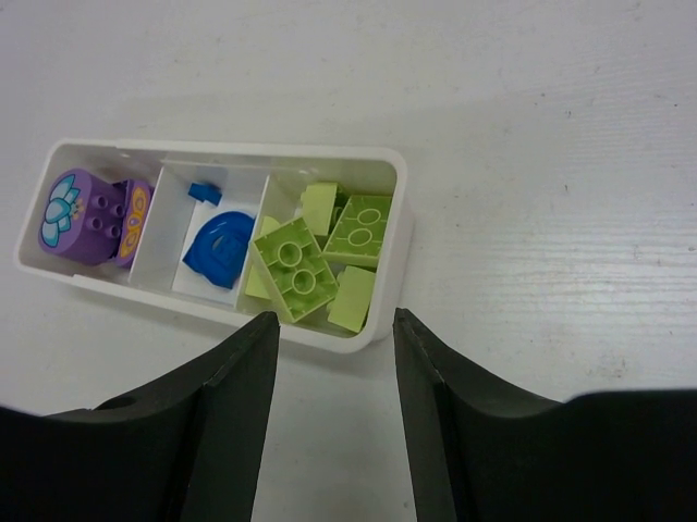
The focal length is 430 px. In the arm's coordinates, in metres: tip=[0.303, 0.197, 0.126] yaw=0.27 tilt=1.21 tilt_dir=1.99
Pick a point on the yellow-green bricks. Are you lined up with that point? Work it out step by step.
Yellow-green bricks: pixel (292, 271)
Going straight down, the gripper lands at: (375, 335)
Gap right in the picture: about -0.047 m
Gap up in the picture: about 0.038 m
Picture right, in the arm's axes = (cos(yaw), sin(yaw)) = (cos(0.27), sin(0.27)) = (0.964, 0.267)
Picture up, in the arm's axes = (-sin(yaw), cos(yaw)) = (-0.267, 0.964)
Move = gap right * picture right + gap up * picture up = -0.047 * (0.964, 0.267) + 0.038 * (-0.267, 0.964) = (-0.055, 0.024) m
New position = tip + move = (0.303, 0.197) + (-0.055, 0.024) = (0.248, 0.221) m
Distance to move = sqrt((-0.055)^2 + 0.024^2) = 0.060 m
Lined up (within 0.02 m)? 0.060 >= 0.02, so no
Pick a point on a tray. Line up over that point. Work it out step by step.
Tray: pixel (394, 233)
Going straight down, the gripper lands at: (375, 335)
Gap right in the picture: about 0.012 m
Gap up in the picture: about 0.046 m
Picture right, in the arm's axes = (cos(yaw), sin(yaw)) = (cos(0.27), sin(0.27)) = (0.964, 0.267)
Picture up, in the arm's axes = (-sin(yaw), cos(yaw)) = (-0.267, 0.964)
Move = gap right * picture right + gap up * picture up = 0.012 * (0.964, 0.267) + 0.046 * (-0.267, 0.964) = (-0.001, 0.048) m
New position = tip + move = (0.303, 0.197) + (-0.001, 0.048) = (0.302, 0.245) m
Distance to move = sqrt((-0.001)^2 + 0.048^2) = 0.048 m
Lined up already (within 0.02 m)? 0.048 >= 0.02, so no
